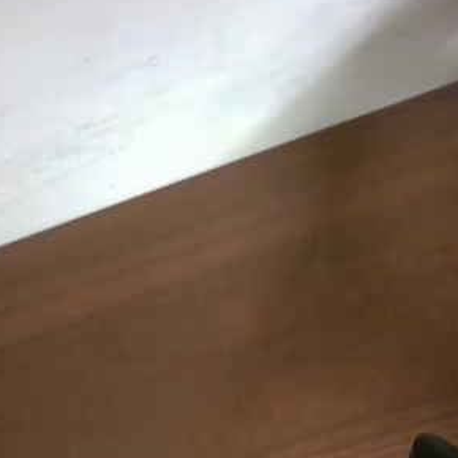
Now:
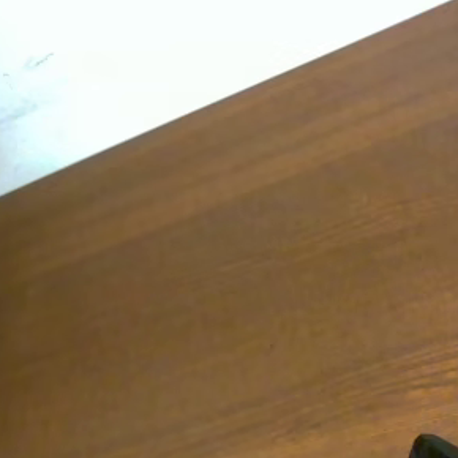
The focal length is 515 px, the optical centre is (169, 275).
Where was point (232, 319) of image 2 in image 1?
[114, 422]
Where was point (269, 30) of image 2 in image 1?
[150, 152]
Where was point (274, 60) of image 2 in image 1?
[155, 177]
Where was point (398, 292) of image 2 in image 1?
[266, 394]
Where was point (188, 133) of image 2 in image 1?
[76, 238]
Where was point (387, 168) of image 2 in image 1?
[254, 278]
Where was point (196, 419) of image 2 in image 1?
out of view
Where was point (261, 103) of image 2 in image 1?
[144, 214]
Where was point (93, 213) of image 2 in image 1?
out of view
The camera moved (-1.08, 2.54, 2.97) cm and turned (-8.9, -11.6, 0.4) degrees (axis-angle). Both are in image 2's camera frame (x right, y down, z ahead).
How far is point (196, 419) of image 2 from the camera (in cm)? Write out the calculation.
Same point in image 1: out of view, so can't triangulate
Depth ≈ 53.6 cm
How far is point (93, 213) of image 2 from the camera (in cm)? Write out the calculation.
Same point in image 1: out of view, so can't triangulate
Depth ≈ 68.5 cm
